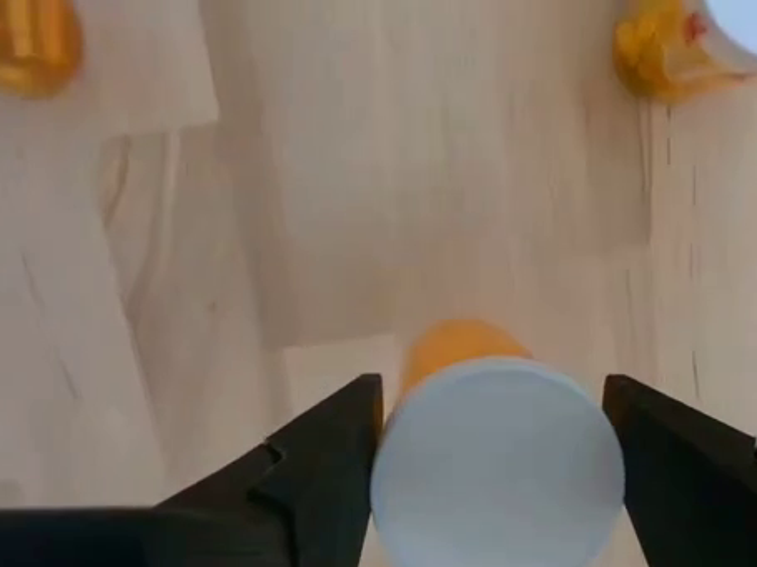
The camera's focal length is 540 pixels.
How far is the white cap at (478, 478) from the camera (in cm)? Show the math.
Actual size ≈ 4.4 cm
Endpoints: (373, 478), (623, 478)
Apparent size = 623 - 373 = 250 px
Depth = focal length · actual size / apparent size = 540 · 4.4 / 250 = 9.5 cm
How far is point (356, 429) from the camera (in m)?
0.083
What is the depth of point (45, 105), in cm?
17.8
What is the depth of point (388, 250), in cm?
18.9
